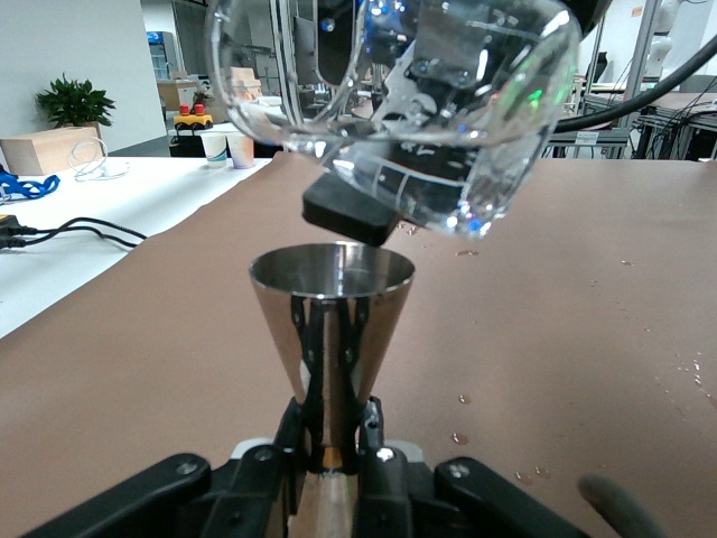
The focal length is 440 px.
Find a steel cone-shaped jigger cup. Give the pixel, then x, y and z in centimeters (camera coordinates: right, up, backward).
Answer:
(332,326), at (-0.7, -1.3, -10.6)

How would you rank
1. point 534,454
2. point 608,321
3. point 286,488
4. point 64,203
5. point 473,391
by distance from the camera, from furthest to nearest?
1. point 64,203
2. point 608,321
3. point 473,391
4. point 534,454
5. point 286,488

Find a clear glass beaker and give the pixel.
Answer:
[416,105]

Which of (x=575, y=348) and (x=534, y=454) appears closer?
(x=534, y=454)

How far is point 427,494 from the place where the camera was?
110mm

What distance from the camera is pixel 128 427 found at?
0.314 metres

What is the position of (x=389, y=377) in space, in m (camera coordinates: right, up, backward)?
(0.023, -0.086, -0.363)

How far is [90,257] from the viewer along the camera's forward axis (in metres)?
0.615

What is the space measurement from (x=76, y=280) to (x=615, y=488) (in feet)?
1.975

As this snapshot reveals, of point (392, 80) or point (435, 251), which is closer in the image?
point (392, 80)

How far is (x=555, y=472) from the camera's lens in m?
0.276

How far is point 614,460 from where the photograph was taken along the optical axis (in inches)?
11.18

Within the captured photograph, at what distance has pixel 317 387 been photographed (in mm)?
120

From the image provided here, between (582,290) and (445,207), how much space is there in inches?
15.85

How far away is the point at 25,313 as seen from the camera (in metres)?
0.474

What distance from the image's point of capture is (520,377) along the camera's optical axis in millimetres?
362

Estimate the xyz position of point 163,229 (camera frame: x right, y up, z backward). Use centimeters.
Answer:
(-33.0, 7.4, -71.7)

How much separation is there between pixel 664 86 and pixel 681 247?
1.539 ft

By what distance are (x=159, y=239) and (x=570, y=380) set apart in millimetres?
588
